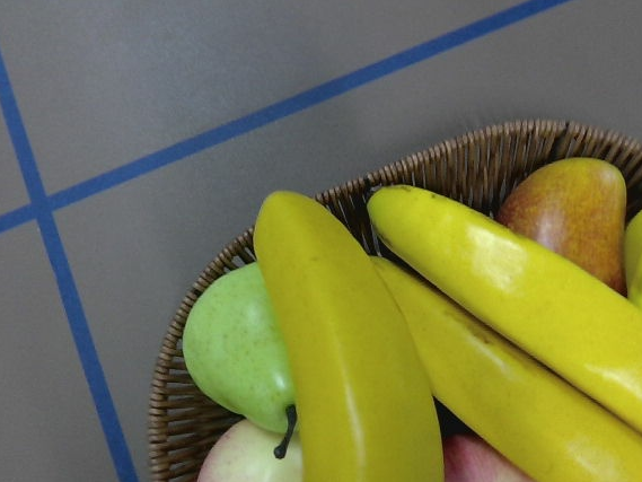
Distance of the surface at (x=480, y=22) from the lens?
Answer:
It's 12.9 inches away.
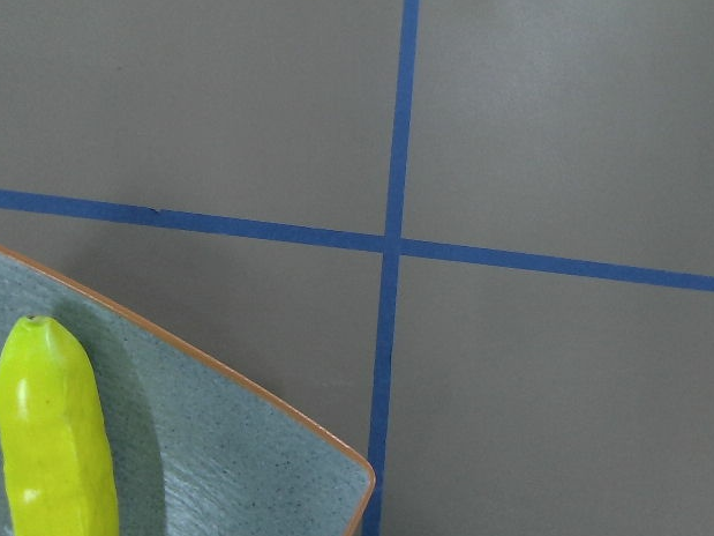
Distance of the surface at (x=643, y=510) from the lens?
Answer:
It's 12.8 inches away.
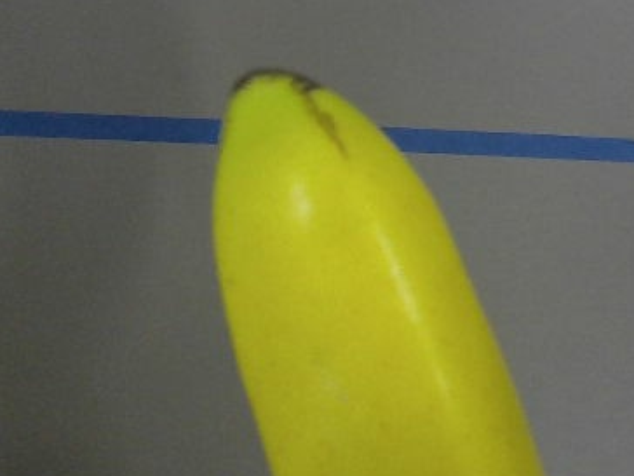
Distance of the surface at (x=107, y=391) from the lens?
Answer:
It's 13.5 inches away.
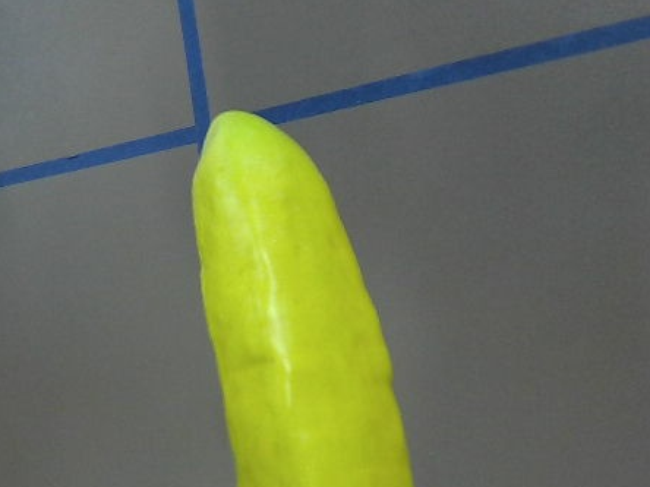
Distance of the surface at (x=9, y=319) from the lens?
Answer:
It's 17.0 inches away.
